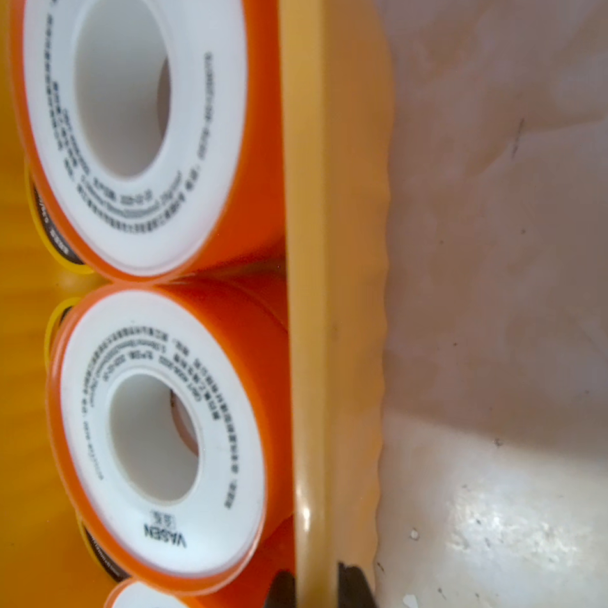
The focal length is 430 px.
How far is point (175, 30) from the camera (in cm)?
8.3
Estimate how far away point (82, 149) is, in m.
0.10
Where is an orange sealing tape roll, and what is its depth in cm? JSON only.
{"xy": [213, 435], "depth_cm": 10.0}
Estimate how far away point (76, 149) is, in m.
0.10
